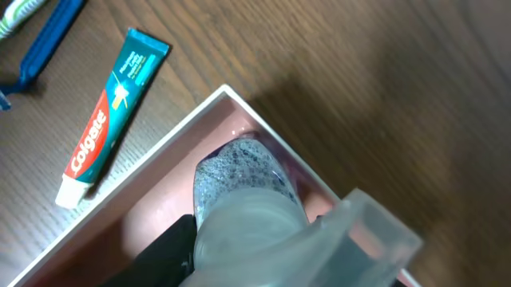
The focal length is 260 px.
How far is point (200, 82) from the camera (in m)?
0.213
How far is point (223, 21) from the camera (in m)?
0.213
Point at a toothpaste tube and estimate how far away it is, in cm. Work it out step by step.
Location: (144, 51)
Opposite edges: (69, 208), (150, 36)
Span in the image = √((150 − 69)² + (208 − 36)²) = 190 px
Actual span ≈ 14.8 cm
Depth = focal length × actual span ÷ span in the image = 260 × 14.8 ÷ 190 = 20.3 cm
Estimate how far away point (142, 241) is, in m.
0.213
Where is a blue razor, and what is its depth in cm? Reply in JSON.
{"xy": [43, 48], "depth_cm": 20.4}
